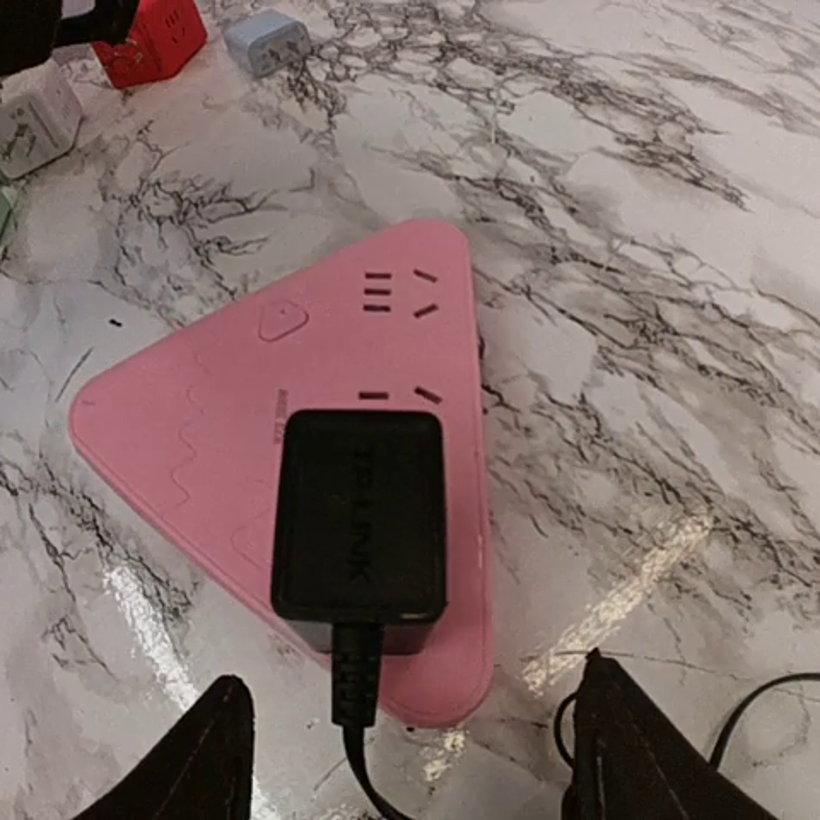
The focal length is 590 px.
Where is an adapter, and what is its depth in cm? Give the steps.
Location: (361, 516)
Edge pixels: (275, 532), (445, 532)
Apparent size = 445 - 275 = 170 px
Actual size: about 2.5 cm
Depth = focal length * actual size / apparent size = 590 * 2.5 / 170 = 8.7 cm
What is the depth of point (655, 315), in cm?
19.2
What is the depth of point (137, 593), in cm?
17.3
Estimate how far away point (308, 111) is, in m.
0.291
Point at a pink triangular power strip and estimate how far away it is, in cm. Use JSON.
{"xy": [368, 328], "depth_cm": 16.4}
